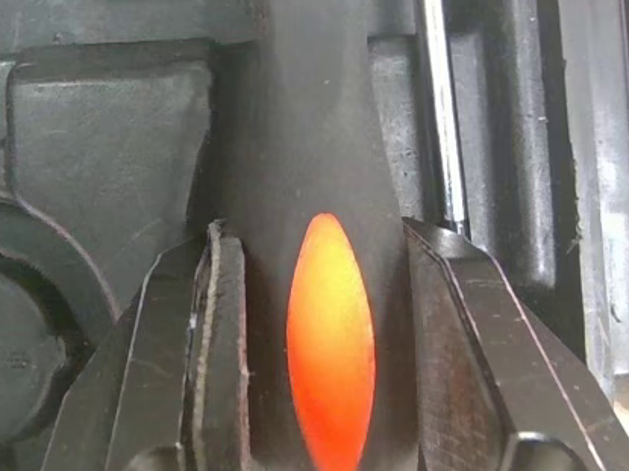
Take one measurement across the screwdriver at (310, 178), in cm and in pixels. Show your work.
Physical span ≈ 2.5 cm
Edge pixels: (225, 186), (390, 171)
Span in pixels = √((390 − 225)² + (186 − 171)²) = 166 px
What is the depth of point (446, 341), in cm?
7.3
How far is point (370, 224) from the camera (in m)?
0.083
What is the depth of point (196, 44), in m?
0.103
